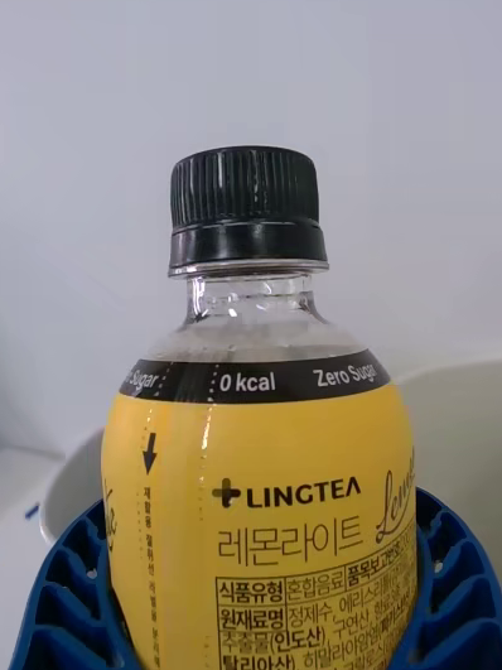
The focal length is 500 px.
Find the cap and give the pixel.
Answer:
[246,210]

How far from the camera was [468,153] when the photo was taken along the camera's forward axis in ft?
1.068

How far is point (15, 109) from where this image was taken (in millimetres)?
493

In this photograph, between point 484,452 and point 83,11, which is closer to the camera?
point 484,452

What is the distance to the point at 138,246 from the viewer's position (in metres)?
0.497

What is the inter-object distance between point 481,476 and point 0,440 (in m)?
0.674

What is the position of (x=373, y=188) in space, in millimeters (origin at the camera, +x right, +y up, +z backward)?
(92, 110, -365)

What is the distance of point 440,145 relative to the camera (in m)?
0.333

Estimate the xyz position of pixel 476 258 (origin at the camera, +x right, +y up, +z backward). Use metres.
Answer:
(0.160, 0.055, -0.344)

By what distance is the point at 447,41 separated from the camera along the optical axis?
1.022ft

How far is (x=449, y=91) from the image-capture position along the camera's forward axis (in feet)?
1.049

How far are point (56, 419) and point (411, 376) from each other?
0.495 meters

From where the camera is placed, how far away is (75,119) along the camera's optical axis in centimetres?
46.8

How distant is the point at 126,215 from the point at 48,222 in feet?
0.356

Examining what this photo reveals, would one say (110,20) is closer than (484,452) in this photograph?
No

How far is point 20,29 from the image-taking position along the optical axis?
0.455 metres

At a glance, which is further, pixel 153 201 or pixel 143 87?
pixel 153 201

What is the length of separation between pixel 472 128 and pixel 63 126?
370 mm
